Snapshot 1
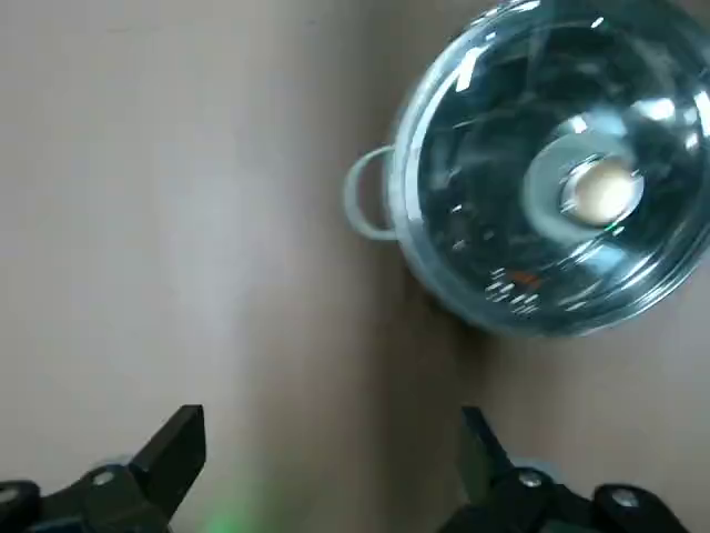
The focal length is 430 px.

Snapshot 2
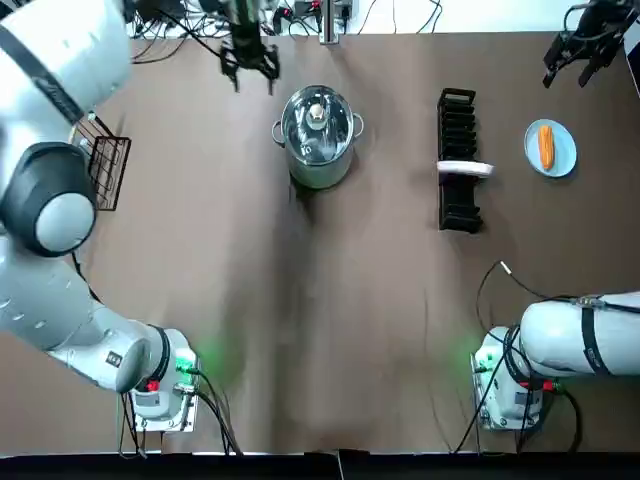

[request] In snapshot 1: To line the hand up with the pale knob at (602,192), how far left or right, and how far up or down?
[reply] right: 14.7 cm, up: 8.4 cm
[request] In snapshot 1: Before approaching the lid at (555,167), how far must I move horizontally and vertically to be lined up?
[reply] right: 12.7 cm, up: 10.1 cm
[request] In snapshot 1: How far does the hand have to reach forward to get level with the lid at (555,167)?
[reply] 12.2 cm
